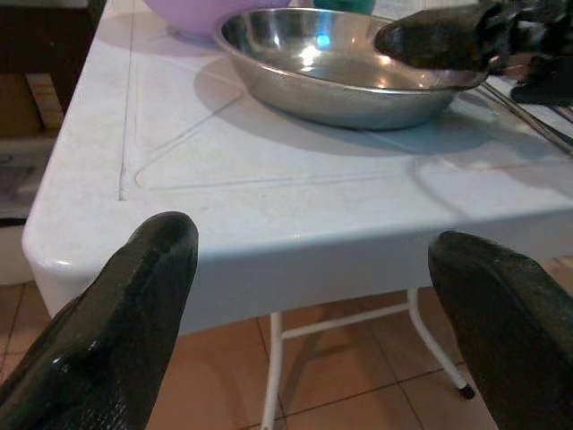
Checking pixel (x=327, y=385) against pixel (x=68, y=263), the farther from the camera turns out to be pixel (x=327, y=385).
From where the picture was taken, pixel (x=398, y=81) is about 25.4 centimeters away.
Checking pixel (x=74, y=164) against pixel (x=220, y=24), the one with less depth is pixel (x=74, y=164).
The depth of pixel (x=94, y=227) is 12.7 centimeters.
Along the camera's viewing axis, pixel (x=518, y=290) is 6.7 centimeters out.
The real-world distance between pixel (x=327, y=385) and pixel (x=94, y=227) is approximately 82.1 centimeters.
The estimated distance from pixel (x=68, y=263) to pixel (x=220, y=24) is 18.1 centimeters.
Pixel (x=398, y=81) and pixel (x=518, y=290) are 21.8 centimeters apart.
